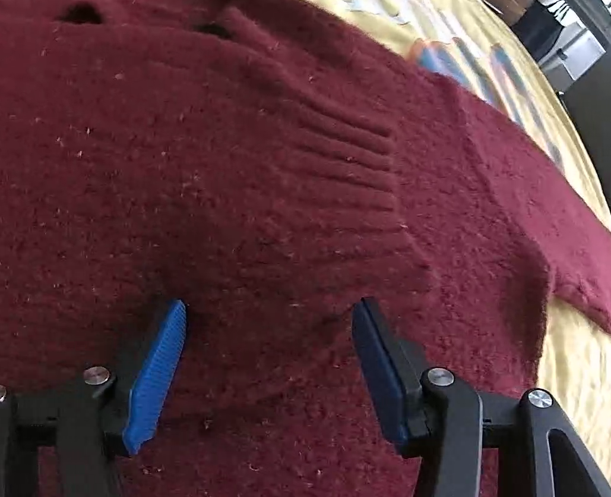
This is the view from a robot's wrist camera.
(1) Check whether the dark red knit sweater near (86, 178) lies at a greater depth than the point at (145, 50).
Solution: no
